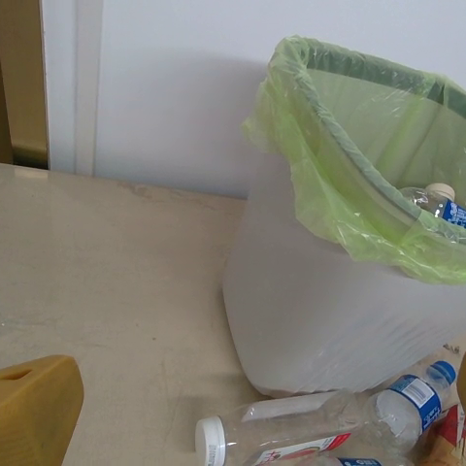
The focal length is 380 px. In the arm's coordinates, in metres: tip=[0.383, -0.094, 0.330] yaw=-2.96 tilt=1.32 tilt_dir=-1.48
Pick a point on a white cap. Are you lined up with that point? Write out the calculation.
White cap: pixel (210, 429)
Where the gripper would land if lowered vertically: below the image
Offset right in the image ≈ 0.042 m
Offset up in the image ≈ 0.084 m
Image right, in the arm's axes = (cos(yaw), sin(yaw)) = (cos(-2.96), sin(-2.96)) = (-0.984, -0.181)
Image up, in the arm's axes = (-sin(yaw), cos(yaw)) = (0.181, -0.984)
Move = offset right * image right + offset up * image up = 0.042 * (-0.984, -0.181) + 0.084 * (0.181, -0.984) = (-0.026, -0.090) m
New position = tip + move = (0.383, -0.094) + (-0.026, -0.090) = (0.357, -0.184) m
Length of the move = sqrt((-0.026)^2 + (-0.090)^2) = 0.094 m
Lined up (within 0.02 m)? 0.094 >= 0.02, so no
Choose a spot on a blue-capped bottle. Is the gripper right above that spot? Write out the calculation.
Blue-capped bottle: pixel (401, 412)
Where the gripper would land if lowered vertically: below the image
Offset right in the image ≈ 0.247 m
Offset up in the image ≈ 0.128 m
Image right, in the arm's axes = (cos(yaw), sin(yaw)) = (cos(-2.96), sin(-2.96)) = (-0.984, -0.181)
Image up, in the arm's axes = (-sin(yaw), cos(yaw)) = (0.181, -0.984)
Move = offset right * image right + offset up * image up = 0.247 * (-0.984, -0.181) + 0.128 * (0.181, -0.984) = (-0.220, -0.171) m
New position = tip + move = (0.383, -0.094) + (-0.220, -0.171) = (0.163, -0.265) m
Length of the move = sqrt((-0.220)^2 + (-0.171)^2) = 0.279 m
Lined up (within 0.02 m)? 0.279 >= 0.02, so no
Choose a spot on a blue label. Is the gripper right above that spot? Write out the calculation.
Blue label: pixel (413, 387)
Where the gripper would land if lowered vertically: below the image
Offset right in the image ≈ 0.266 m
Offset up in the image ≈ 0.155 m
Image right, in the arm's axes = (cos(yaw), sin(yaw)) = (cos(-2.96), sin(-2.96)) = (-0.984, -0.181)
Image up, in the arm's axes = (-sin(yaw), cos(yaw)) = (0.181, -0.984)
Move = offset right * image right + offset up * image up = 0.266 * (-0.984, -0.181) + 0.155 * (0.181, -0.984) = (-0.234, -0.201) m
New position = tip + move = (0.383, -0.094) + (-0.234, -0.201) = (0.149, -0.295) m
Length of the move = sqrt((-0.234)^2 + (-0.201)^2) = 0.308 m
Lined up (within 0.02 m)? 0.308 >= 0.02, so no
